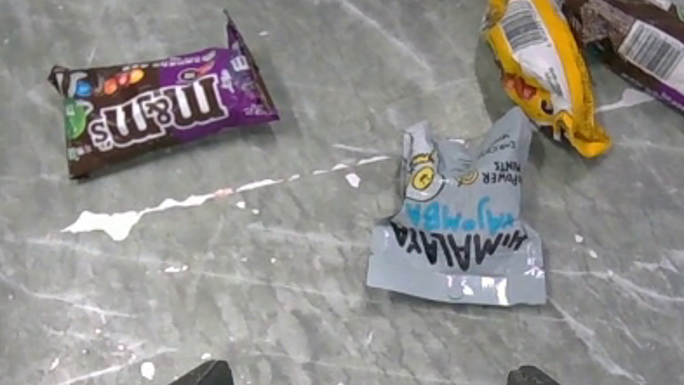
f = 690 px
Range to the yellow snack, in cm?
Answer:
33.8
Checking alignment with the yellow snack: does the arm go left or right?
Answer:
right
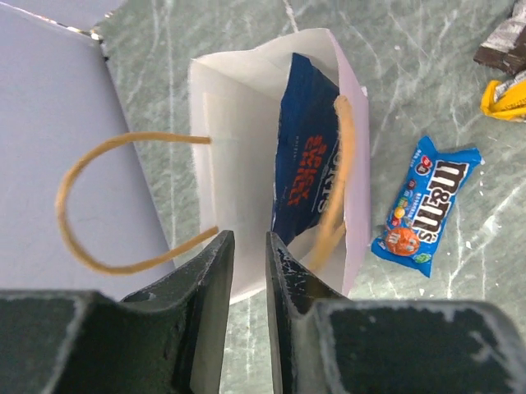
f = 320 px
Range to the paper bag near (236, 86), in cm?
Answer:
21.4
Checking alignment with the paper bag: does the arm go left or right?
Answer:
left
